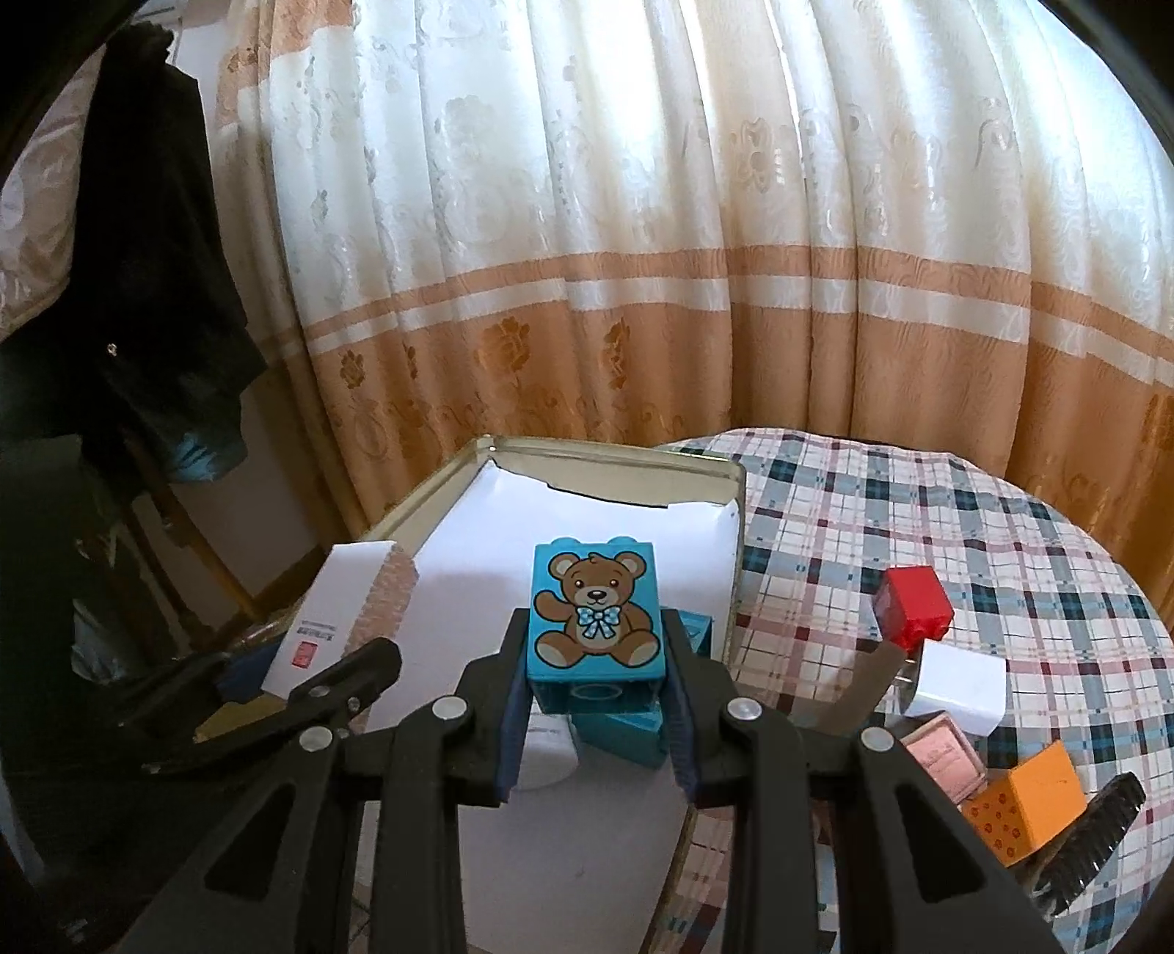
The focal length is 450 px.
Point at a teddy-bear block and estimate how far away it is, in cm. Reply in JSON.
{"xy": [596, 641], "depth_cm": 9.9}
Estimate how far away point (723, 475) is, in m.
0.28
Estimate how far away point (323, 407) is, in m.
0.88
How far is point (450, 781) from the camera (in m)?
0.06
